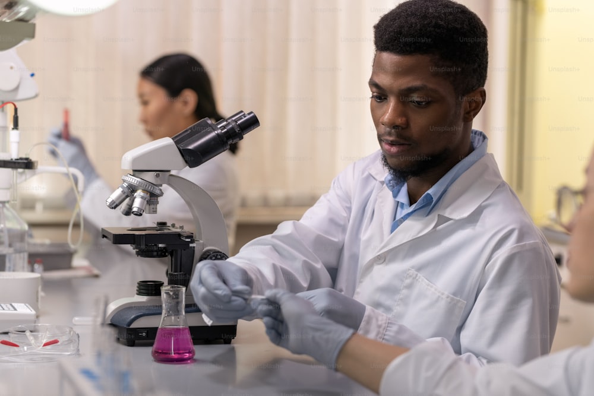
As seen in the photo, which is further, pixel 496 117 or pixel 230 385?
pixel 496 117

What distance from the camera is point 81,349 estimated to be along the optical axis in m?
1.28

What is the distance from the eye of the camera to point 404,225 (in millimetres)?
1382

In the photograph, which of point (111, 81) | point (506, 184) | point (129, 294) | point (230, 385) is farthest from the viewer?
point (111, 81)

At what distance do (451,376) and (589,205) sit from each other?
0.95 ft

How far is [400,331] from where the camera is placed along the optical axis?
121 centimetres

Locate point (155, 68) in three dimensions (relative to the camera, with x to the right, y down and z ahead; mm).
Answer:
(-621, -570, 2955)

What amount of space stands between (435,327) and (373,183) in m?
0.44

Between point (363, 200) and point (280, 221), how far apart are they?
73.7 inches

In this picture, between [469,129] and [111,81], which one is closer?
[469,129]

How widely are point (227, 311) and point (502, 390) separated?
20.2 inches

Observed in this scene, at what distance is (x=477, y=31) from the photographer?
4.50 ft

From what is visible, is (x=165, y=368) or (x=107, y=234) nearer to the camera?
(x=165, y=368)

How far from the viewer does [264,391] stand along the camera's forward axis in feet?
3.49

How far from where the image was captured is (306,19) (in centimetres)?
343

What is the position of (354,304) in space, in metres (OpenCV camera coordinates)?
(0.10, 0.19, 1.20)

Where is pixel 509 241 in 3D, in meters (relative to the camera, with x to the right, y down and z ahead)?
(0.39, 0.08, 1.22)

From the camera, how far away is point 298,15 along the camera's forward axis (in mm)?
3422

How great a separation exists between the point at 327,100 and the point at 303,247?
6.76 feet

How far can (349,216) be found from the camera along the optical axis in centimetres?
163

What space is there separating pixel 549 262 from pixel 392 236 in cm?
31

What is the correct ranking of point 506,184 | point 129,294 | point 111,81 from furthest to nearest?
point 111,81 > point 129,294 > point 506,184

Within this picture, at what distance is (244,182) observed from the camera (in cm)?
343
